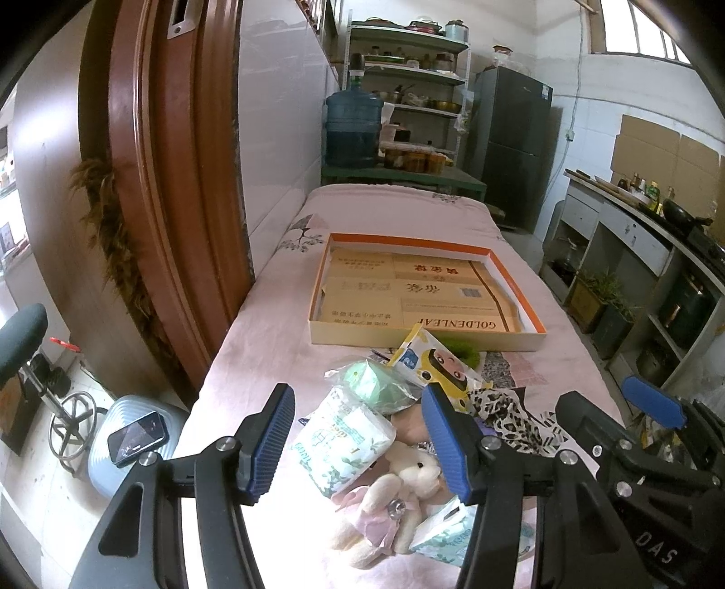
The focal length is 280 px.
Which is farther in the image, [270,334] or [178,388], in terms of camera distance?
[178,388]

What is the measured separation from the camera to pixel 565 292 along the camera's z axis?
4.306 ft

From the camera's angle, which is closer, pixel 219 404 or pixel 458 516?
pixel 458 516

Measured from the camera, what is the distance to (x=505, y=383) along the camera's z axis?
280 mm

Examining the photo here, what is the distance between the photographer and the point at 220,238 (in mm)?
293

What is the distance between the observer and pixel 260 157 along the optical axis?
0.367m

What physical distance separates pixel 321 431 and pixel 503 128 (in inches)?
97.06

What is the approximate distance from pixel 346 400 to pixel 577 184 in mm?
1741

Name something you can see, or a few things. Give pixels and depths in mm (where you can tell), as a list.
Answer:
- white tissue pack [342,437]: 171 mm
- fridge [517,145]: 1721 mm
- yellow cartoon packet [434,362]: 258 mm
- phone [135,430]: 367 mm
- water jug [354,127]
- kitchen counter [640,217]

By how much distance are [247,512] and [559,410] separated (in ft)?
0.728

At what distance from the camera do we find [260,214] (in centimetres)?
40.9

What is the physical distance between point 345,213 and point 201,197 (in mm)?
431

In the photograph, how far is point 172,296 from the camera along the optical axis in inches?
12.35

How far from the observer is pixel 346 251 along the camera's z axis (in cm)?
46.8

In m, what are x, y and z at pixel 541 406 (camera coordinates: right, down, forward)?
(0.206, 0.101, 0.253)

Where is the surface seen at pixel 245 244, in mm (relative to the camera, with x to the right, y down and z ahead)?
(-161, -102, 361)

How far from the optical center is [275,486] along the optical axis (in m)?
0.186

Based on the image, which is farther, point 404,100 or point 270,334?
point 404,100
